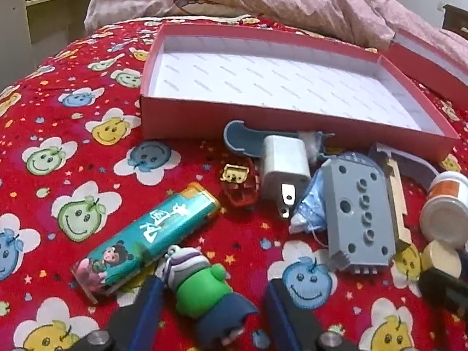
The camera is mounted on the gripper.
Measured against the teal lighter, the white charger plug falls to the right in the image.
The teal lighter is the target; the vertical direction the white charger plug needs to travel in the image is down.
